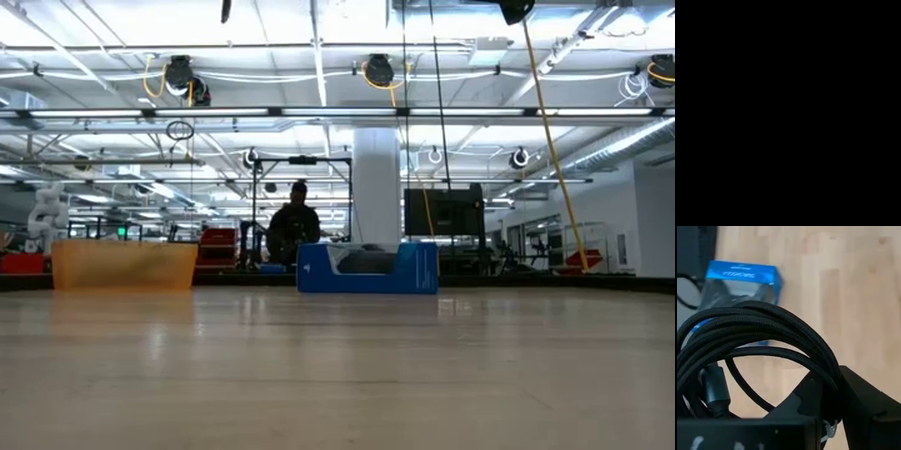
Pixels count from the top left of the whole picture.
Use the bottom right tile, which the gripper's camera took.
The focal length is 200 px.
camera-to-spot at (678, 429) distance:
3.8 cm
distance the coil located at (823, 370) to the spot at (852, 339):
39.2 cm
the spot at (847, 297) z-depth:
48.3 cm
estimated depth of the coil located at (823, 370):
8.9 cm
